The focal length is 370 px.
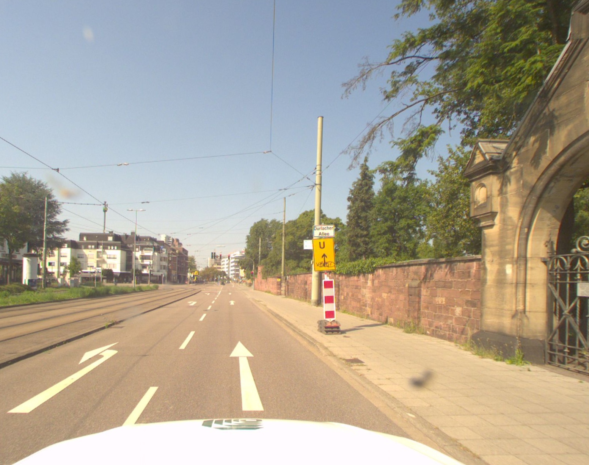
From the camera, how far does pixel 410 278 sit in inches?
439

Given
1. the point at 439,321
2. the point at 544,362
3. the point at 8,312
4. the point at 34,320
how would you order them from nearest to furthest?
1. the point at 544,362
2. the point at 439,321
3. the point at 34,320
4. the point at 8,312

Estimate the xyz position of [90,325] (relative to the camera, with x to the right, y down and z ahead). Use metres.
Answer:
(-6.84, 3.02, 11.07)

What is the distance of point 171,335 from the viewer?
9.53 meters

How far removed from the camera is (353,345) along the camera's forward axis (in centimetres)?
812

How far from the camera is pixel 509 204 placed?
299 inches

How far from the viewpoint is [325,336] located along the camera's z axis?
9.51 metres

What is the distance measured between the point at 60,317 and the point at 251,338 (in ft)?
29.8

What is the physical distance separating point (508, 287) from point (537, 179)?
1.87 meters

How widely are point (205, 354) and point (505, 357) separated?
540 cm

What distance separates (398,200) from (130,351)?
4909 cm

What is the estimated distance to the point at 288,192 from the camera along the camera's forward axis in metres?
10.5

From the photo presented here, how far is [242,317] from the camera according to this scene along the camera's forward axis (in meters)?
15.1

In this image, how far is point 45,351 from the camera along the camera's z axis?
22.8 ft

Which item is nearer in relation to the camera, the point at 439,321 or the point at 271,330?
the point at 439,321

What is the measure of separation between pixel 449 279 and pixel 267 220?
220 feet

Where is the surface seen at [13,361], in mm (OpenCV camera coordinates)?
(-5297, 2365, 5902)

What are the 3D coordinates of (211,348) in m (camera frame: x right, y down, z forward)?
(-1.84, 2.52, 7.67)

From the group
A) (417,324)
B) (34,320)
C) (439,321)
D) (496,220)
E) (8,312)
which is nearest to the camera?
(496,220)

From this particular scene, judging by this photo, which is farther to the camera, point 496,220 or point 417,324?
point 417,324

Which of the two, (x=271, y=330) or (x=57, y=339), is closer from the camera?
(x=57, y=339)

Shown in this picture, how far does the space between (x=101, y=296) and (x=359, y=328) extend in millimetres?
25515

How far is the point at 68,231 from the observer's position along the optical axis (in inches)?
2346
